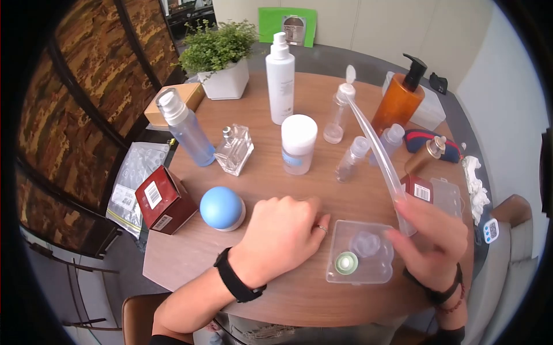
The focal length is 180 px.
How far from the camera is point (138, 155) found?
1.056 feet

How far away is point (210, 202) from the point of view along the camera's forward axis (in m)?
0.231

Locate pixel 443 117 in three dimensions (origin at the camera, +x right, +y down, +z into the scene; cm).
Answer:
(40.6, -14.2, 29.4)

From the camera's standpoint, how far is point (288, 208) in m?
0.190

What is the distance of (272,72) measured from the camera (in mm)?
250

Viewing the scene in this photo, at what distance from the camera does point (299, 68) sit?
1721mm

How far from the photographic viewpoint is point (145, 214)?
205 mm

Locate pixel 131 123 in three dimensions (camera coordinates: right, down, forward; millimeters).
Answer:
(-949, -309, 763)

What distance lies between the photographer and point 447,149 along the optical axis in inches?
11.76

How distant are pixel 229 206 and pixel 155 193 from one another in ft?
0.396

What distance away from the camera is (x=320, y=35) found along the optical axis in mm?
3170

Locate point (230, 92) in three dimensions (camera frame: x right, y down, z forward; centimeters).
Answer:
(-12.0, -18.1, 35.9)

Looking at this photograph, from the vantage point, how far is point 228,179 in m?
0.306

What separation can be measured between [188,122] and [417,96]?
1.254ft
